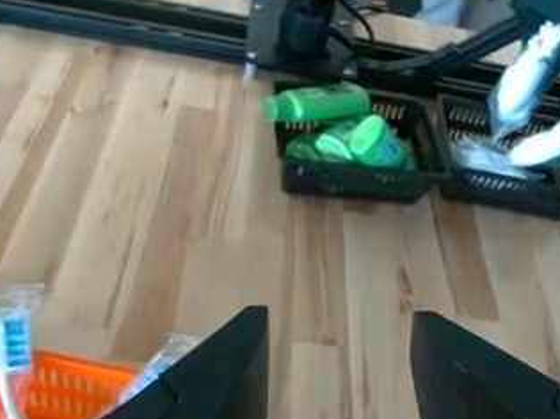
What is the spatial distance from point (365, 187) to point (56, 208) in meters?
0.265

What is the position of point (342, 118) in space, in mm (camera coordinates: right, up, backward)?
(56, 81, -520)

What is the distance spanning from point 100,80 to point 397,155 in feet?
1.017

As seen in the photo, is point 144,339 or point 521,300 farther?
point 521,300

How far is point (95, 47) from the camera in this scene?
0.631 meters

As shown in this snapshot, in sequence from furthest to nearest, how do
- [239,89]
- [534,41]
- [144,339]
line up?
[239,89], [534,41], [144,339]

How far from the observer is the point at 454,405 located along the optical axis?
83 mm

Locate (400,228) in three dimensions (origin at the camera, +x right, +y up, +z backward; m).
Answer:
(0.111, -0.018, -0.528)

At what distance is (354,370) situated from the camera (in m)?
0.418

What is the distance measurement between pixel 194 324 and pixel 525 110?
1.084 ft

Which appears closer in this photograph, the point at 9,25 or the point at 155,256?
the point at 155,256

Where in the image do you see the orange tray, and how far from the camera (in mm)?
(47, 398), 336 mm

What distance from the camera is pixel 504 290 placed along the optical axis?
0.498 metres

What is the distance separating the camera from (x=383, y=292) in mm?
474

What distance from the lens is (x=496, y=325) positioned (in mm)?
470

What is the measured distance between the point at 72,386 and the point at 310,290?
0.199 m

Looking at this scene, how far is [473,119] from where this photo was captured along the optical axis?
0.616 meters

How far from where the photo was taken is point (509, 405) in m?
0.067
